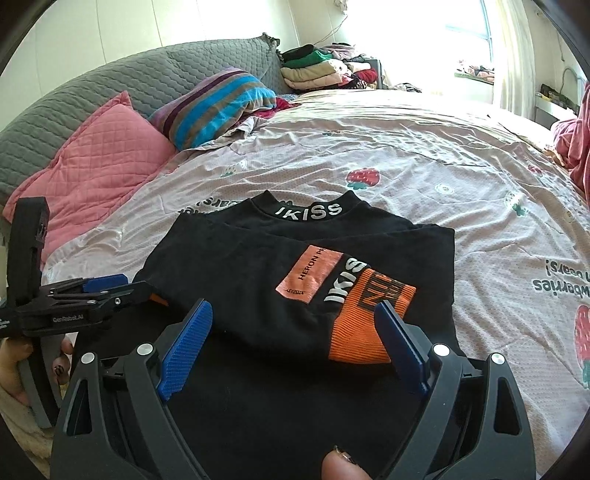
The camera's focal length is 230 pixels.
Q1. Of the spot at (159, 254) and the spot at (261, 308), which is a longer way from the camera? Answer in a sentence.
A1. The spot at (159, 254) is further.

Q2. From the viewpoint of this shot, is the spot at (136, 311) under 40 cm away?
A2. Yes.

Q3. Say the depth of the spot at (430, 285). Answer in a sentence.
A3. That's 17.9 cm.

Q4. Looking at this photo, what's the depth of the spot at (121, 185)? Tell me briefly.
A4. Somewhere near 56.7 cm.

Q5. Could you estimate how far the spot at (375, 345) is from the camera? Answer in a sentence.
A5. I'd say 14.4 cm.

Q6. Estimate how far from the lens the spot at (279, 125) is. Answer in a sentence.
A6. The spot at (279, 125) sits about 67.0 cm away.

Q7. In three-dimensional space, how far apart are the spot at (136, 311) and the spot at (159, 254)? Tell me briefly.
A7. Best guess: 8.5 cm.

